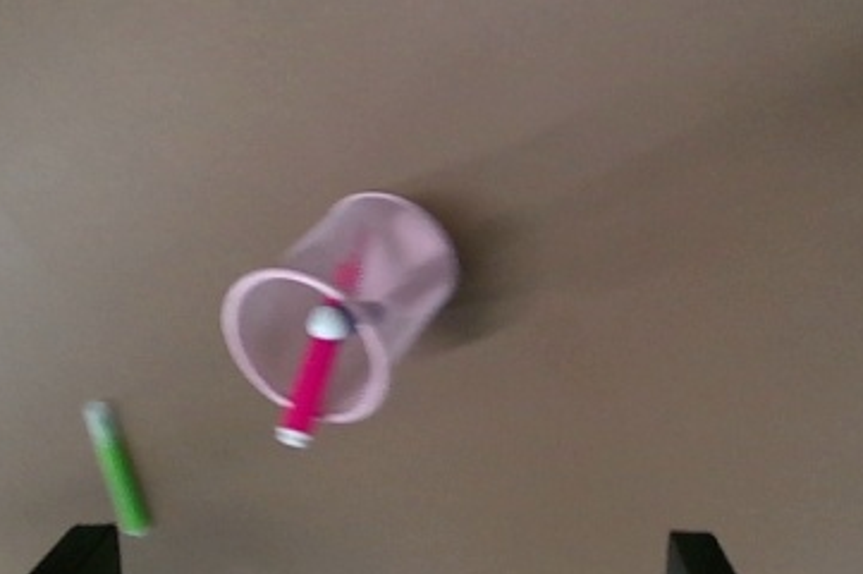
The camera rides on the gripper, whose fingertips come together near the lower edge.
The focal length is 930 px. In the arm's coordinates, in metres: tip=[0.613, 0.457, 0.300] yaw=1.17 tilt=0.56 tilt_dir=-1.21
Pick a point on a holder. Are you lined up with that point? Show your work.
Holder: pixel (343, 304)
Where the gripper would land: (717, 50)
Gap right in the picture ≈ -0.149 m
Gap up in the picture ≈ -0.120 m
Picture right, in the arm's axes = (cos(yaw), sin(yaw)) = (cos(1.17), sin(1.17)) = (0.390, 0.921)
Picture up, in the arm's axes = (-sin(yaw), cos(yaw)) = (-0.921, 0.390)
Move = gap right × picture right + gap up × picture up = -0.149 × (0.390, 0.921) + (-0.120) × (-0.921, 0.390) = (0.052, -0.184) m
Target = tip + move = (0.613, 0.457) + (0.052, -0.184) = (0.665, 0.273) m
Length of the move = √(0.052² + (-0.184)²) = 0.191 m
Lined up (within 0.02 m)? 0.191 ≥ 0.02, so no
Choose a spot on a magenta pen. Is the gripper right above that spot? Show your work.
Magenta pen: pixel (311, 376)
Where the gripper would land: (717, 50)
Gap right in the picture ≈ -0.165 m
Gap up in the picture ≈ -0.161 m
Picture right, in the arm's axes = (cos(yaw), sin(yaw)) = (cos(1.17), sin(1.17)) = (0.390, 0.921)
Picture up, in the arm's axes = (-sin(yaw), cos(yaw)) = (-0.921, 0.390)
Move = gap right × picture right + gap up × picture up = -0.165 × (0.390, 0.921) + (-0.161) × (-0.921, 0.390) = (0.084, -0.215) m
Target = tip + move = (0.613, 0.457) + (0.084, -0.215) = (0.697, 0.242) m
Length of the move = √(0.084² + (-0.215)²) = 0.231 m
Lined up (within 0.02 m)? 0.231 ≥ 0.02, so no
